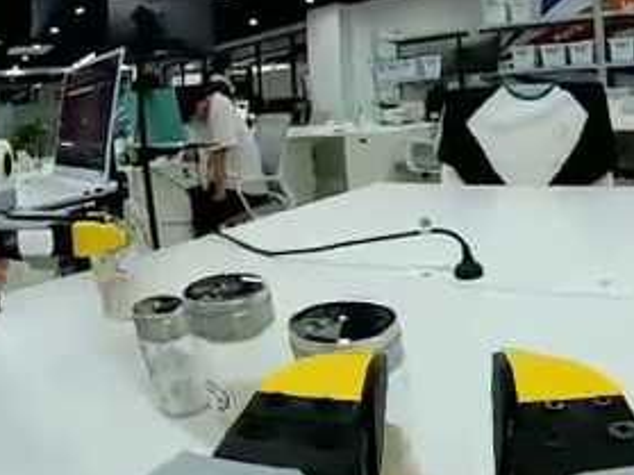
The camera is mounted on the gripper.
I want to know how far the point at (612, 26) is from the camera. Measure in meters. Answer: Approx. 3.883 meters.
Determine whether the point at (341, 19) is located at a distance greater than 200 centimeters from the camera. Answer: Yes.
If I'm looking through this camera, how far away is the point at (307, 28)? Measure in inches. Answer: Approx. 216.1 inches.
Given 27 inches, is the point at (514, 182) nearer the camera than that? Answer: No.
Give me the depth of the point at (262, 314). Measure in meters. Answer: Approx. 0.280 meters.
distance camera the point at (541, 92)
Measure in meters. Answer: Approx. 1.130 meters.
